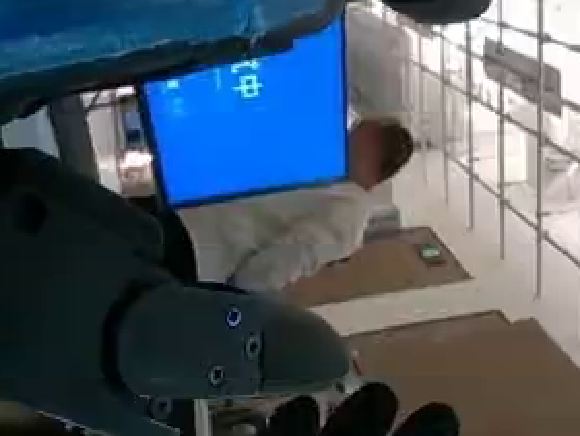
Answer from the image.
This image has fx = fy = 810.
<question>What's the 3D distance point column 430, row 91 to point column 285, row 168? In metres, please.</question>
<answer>3.62 m</answer>
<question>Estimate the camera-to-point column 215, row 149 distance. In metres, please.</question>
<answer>1.29 m</answer>
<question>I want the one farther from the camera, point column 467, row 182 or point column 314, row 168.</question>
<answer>Point column 467, row 182</answer>
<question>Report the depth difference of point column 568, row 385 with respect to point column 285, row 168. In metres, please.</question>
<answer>1.65 m</answer>
